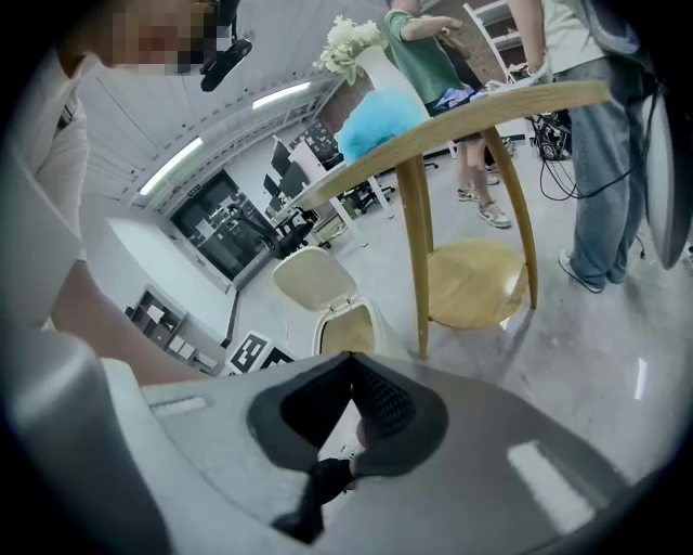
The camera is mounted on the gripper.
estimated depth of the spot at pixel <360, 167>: 4 in
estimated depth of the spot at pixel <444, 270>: 20 in
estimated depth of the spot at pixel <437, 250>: 24 in
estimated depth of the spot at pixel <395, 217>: 67 in
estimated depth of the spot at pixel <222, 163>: 113 in
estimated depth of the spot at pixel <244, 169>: 136 in
